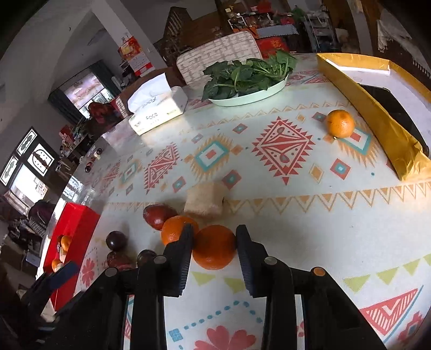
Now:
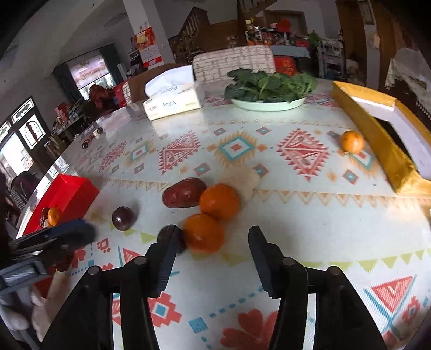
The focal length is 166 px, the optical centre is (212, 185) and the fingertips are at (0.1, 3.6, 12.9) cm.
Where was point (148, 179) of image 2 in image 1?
[136, 200]
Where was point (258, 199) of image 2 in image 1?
[228, 213]
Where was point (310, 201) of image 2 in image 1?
[286, 209]
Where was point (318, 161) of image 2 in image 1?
[300, 154]
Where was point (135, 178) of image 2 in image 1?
[126, 200]
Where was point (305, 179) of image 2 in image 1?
[282, 181]
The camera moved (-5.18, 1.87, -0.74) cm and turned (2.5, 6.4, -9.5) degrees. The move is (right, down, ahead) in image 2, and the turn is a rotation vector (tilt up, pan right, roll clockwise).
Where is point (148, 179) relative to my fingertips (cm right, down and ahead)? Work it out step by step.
Same point in image 1: (136, 200)
Lens distortion: too large to triangulate
Depth by eye ≈ 22.1 cm
Right of the camera ≈ -9.0 cm
Down from the camera ≈ -0.8 cm
Offset = (right, down, depth) − fingertips = (-9.0, -0.8, 22.1) − (0.1, 3.6, 12.9) = (-9.1, -4.4, 9.2) cm
Between the fingers? no
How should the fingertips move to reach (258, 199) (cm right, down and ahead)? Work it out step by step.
Same point in image 1: (228, 213)
Lens distortion: small
Without the rotation = (228, 213) rotated by (-2.5, -6.4, 9.5) degrees = (204, 221)
Disparity in x = 204 − 258 = -54 px
Pixels from centre = 204 − 212 = -8 px
Depth = (focal length × move right − pixels from centre × move ahead) / disparity = (166 × (-5.18) − (-8) × (-0.74)) / (-54) = (-859.88 − 5.92) / (-54) = -865.8 / (-54) = 16.0 cm
Right of the camera = (x − centre x) × depth / focal length = (258 − 212) × 16.0 / 166 = 4.4 cm
Down from the camera = (y − centre y) × depth / focal length = (199 − 185) × 16.0 / 166 = 1.3 cm
Offset = (right, down, depth) − fingertips = (4.4, 1.3, 16.0) − (0.1, 3.6, 12.9) = (4.3, -2.3, 3.1) cm
Between the fingers? no
